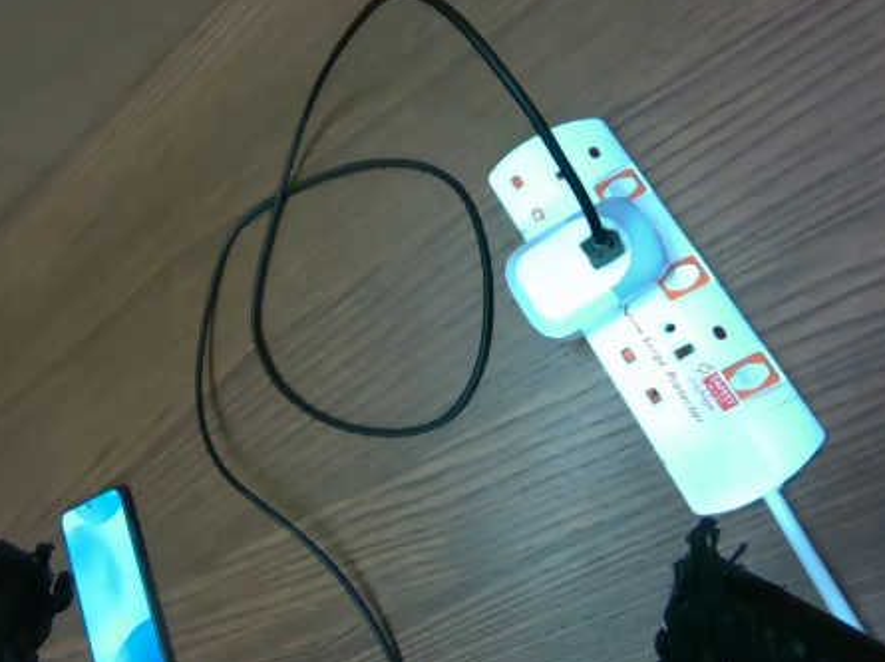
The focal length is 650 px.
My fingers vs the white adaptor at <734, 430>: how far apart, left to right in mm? Right 166 mm.
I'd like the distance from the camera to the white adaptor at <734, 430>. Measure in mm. 289 mm.
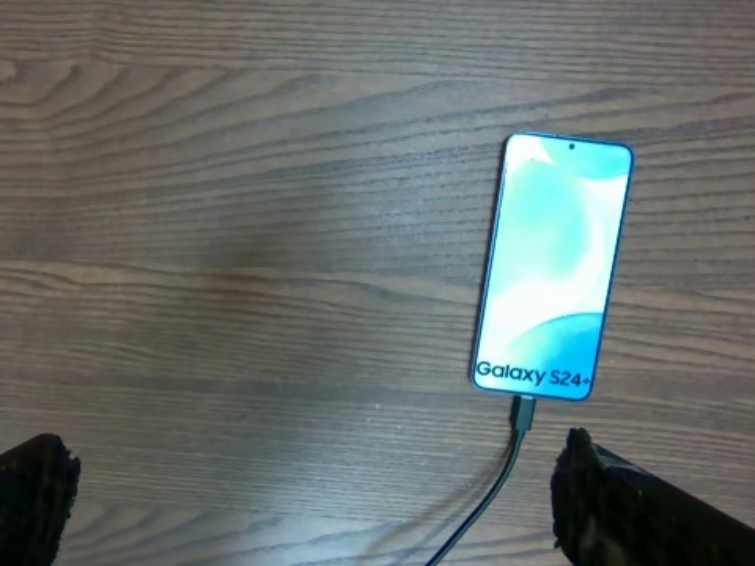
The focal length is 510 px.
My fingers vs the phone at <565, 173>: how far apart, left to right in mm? Right 146 mm.
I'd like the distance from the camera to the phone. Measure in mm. 302 mm.
